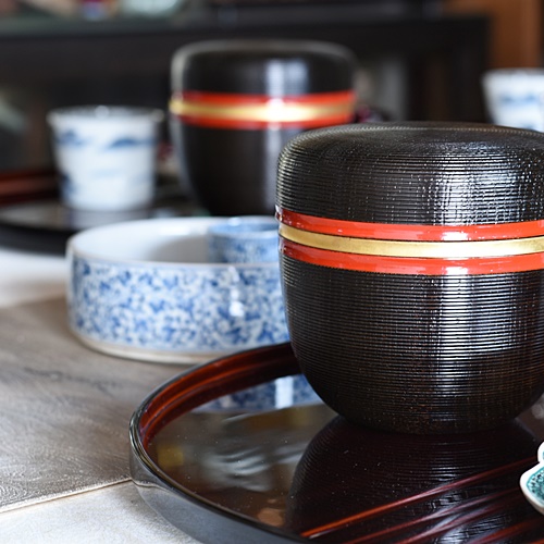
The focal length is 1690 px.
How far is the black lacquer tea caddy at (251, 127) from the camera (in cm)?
118.2
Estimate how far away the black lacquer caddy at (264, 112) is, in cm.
118.2
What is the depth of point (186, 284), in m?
0.870
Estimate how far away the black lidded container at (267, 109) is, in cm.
118.2
